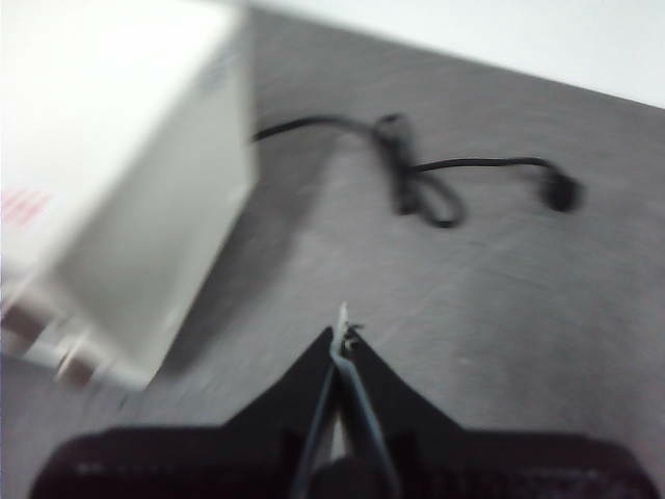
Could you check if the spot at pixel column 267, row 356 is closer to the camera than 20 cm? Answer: No
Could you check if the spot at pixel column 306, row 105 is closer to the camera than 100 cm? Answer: Yes
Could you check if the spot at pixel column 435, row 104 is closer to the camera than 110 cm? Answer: Yes
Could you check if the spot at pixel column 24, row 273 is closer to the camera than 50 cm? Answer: Yes
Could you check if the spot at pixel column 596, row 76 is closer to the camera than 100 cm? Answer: Yes
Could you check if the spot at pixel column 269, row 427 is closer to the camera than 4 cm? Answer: No
